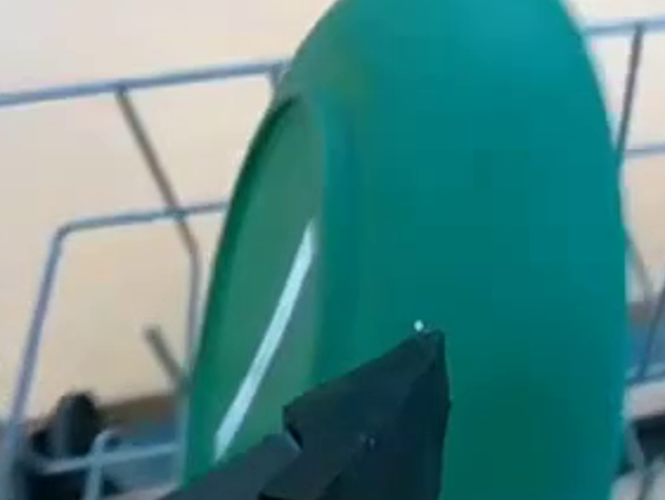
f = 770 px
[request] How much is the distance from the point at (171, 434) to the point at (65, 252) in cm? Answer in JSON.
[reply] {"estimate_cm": 14.4}
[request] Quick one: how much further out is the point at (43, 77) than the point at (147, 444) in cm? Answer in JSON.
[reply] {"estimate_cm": 20.9}
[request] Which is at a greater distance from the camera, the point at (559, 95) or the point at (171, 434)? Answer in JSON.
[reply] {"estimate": "point at (171, 434)"}
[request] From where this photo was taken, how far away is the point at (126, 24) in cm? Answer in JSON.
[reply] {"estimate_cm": 60.8}
